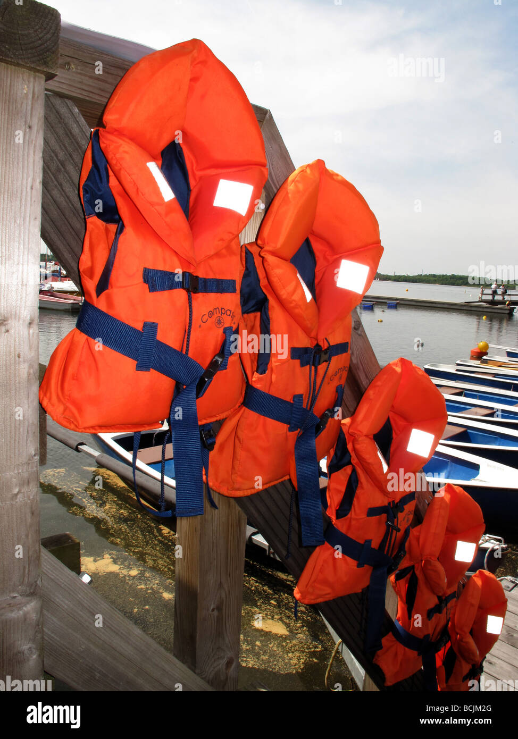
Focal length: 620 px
[request] How much extra depth does the child's life jacket at (298, 337) have over the black plastic buckle at (209, 374)?
A. 15 cm
B. 24 cm
[reply] A.
[request] what is distance of the large orange life jacket at (161, 257) to the camera
A. 75 cm
B. 42 cm
[reply] A.
[request] Give me the range from the camera to the spot at (85, 94).
A. 38 cm
B. 74 cm
[reply] B.
[request] How far off is the spot at (175, 306) from whoever took this picture?
A. 76 cm
B. 26 cm
C. 45 cm
[reply] A.
[request] From this vantage point, how far off is the spot at (203, 120)?
A. 37 cm
B. 78 cm
[reply] B.
[request] At what distance from the camera does the spot at (135, 346) appear?
A. 73 cm
B. 211 cm
C. 124 cm
D. 43 cm
[reply] A.
